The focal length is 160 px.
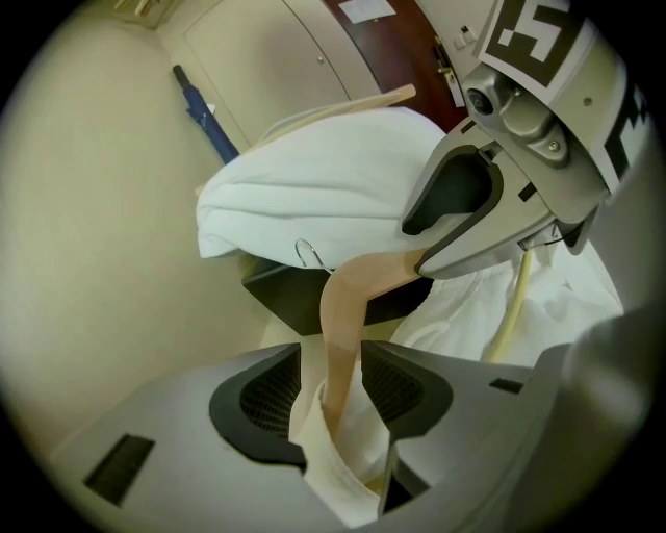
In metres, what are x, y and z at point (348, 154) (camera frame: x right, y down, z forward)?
(0.021, -0.123, 0.156)

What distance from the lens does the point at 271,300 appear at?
0.253 metres

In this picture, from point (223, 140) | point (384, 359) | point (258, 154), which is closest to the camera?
point (384, 359)

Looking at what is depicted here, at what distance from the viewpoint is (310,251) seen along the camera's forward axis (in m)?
0.182

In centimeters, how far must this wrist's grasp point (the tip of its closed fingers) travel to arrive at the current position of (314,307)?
15.9

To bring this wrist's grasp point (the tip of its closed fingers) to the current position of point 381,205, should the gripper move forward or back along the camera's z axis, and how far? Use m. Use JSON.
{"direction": "forward", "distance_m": 0.045}

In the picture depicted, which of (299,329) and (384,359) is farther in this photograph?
(299,329)

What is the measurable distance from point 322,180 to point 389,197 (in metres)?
0.074

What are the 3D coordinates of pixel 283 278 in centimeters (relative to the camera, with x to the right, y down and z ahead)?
(-6.5, 2.1, 21.9)

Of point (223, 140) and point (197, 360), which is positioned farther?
point (223, 140)

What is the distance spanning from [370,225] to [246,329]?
37.1cm

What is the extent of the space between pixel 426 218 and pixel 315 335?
31.4 centimetres

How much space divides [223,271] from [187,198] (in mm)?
200

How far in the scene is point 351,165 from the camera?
154 mm

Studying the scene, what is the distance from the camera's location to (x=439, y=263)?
3.68 inches

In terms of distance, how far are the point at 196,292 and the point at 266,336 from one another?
0.696 ft

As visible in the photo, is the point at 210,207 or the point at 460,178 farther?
the point at 210,207

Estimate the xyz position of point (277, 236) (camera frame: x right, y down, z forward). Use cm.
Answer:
(-6.1, -3.2, 17.8)

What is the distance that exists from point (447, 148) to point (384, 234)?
0.100 metres

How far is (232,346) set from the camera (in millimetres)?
298

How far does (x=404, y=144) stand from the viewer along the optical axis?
0.157 meters

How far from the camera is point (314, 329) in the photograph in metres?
0.316

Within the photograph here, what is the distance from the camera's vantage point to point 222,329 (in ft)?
0.951

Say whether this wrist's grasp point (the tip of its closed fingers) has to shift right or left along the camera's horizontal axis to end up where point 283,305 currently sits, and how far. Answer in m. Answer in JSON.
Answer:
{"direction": "left", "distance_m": 0.087}

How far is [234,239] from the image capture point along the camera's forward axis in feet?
0.572

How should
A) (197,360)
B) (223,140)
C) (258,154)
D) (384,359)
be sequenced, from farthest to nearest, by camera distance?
(223,140) → (197,360) → (258,154) → (384,359)

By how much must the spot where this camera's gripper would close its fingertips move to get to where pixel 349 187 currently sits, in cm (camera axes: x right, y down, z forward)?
(1.3, -13.4, 4.6)
